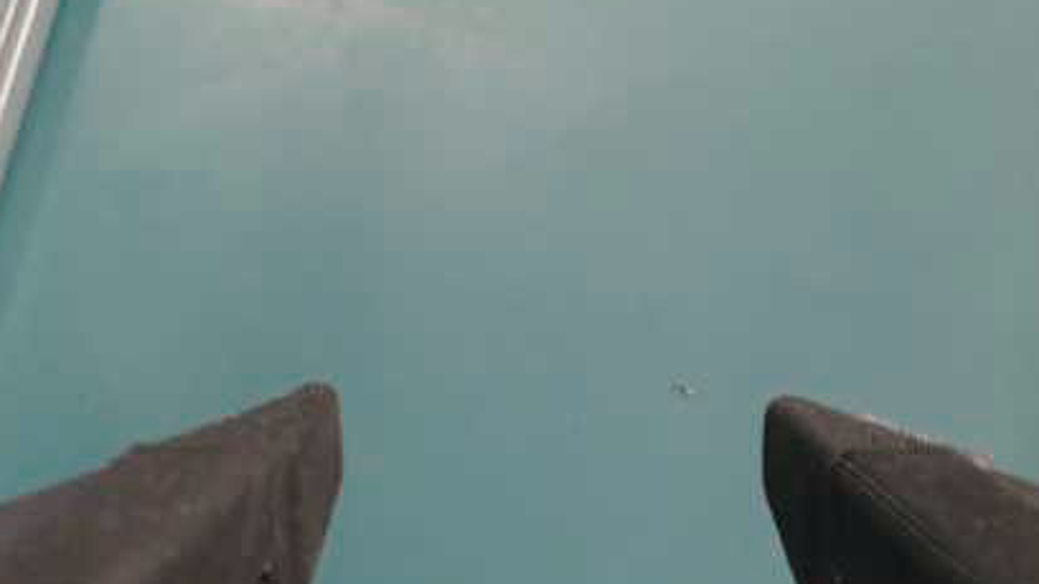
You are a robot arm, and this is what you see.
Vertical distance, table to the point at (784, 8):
0.0 centimeters
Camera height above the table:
24.2 centimeters
